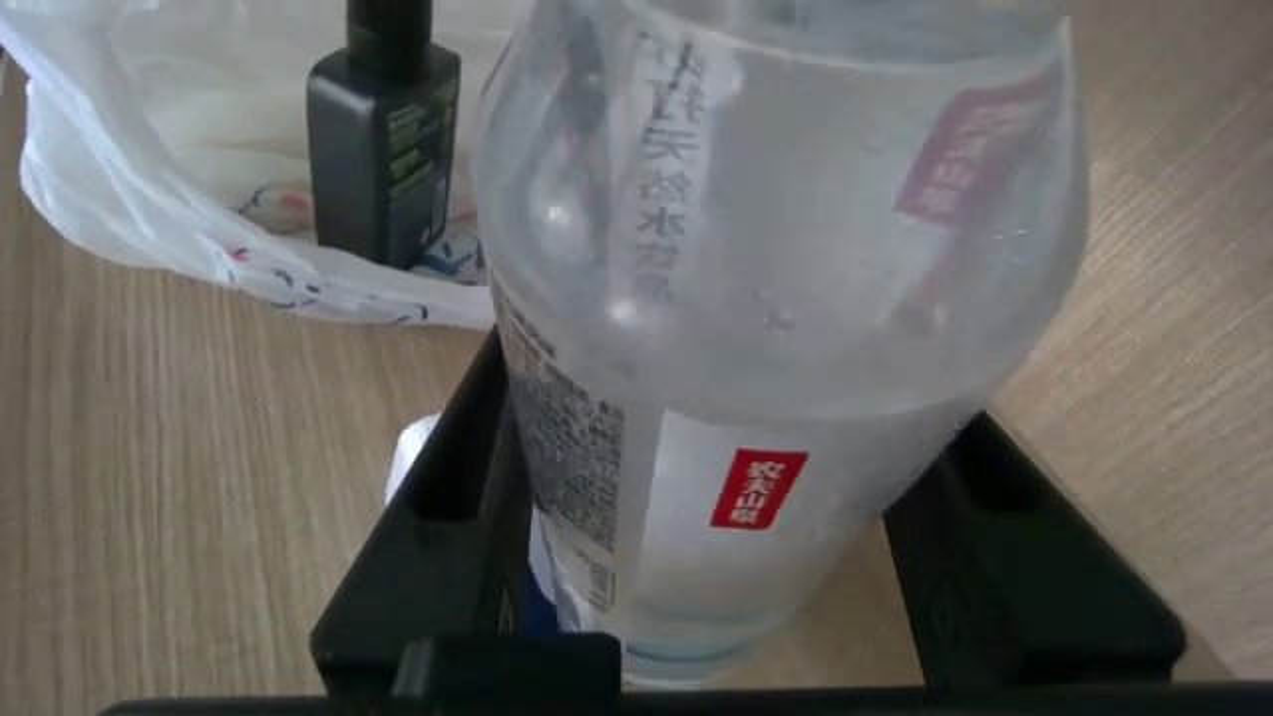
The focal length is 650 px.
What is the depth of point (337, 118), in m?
0.257
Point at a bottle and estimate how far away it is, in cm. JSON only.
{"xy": [382, 96], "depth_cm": 25.4}
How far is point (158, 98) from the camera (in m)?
0.304
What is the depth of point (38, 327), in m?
0.257
